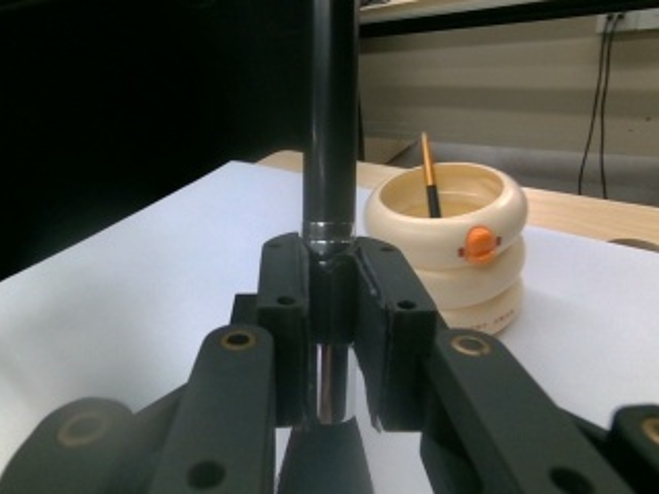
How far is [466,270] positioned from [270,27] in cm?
134.2

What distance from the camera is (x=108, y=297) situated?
0.445 metres

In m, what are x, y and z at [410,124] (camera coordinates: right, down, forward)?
(0.308, -0.472, 1.756)

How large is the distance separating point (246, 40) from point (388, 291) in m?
1.433

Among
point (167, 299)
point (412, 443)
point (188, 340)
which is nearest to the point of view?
point (412, 443)

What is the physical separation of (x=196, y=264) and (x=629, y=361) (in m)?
0.373

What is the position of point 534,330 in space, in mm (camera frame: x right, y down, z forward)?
(137, 56, 316)

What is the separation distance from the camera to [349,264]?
0.090m

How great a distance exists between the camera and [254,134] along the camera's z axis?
1.454m

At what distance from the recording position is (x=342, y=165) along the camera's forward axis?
0.082m

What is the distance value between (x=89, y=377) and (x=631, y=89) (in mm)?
1481

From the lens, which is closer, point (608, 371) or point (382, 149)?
point (608, 371)

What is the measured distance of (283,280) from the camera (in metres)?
0.081

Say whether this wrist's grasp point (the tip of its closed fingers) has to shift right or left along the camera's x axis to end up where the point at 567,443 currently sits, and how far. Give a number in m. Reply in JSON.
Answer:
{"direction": "right", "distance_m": 0.028}

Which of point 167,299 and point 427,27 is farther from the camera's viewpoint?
point 427,27

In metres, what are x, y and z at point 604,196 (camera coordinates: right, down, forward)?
(0.935, -0.173, 1.616)

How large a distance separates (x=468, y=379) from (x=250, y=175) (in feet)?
2.023

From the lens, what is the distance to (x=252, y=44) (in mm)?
1354

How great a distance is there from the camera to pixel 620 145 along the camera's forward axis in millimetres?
1378

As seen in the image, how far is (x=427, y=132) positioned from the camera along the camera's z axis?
172.7 cm

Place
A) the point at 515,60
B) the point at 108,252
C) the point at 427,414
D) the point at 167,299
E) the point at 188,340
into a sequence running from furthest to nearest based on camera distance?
1. the point at 515,60
2. the point at 108,252
3. the point at 167,299
4. the point at 188,340
5. the point at 427,414

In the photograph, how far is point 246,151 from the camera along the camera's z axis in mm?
1445

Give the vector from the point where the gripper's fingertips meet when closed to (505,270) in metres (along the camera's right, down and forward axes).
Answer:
(0.110, 0.008, 0.174)

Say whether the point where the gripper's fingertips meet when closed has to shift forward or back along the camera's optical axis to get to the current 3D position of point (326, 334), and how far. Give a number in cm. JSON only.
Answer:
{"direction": "back", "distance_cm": 2.2}

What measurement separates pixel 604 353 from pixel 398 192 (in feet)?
0.536

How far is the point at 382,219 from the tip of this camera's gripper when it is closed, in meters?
0.182

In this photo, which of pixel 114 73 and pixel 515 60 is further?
pixel 515 60
